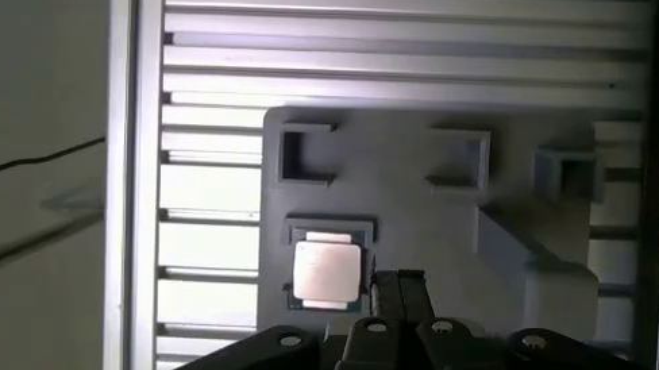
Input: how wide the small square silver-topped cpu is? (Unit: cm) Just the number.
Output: 4.2
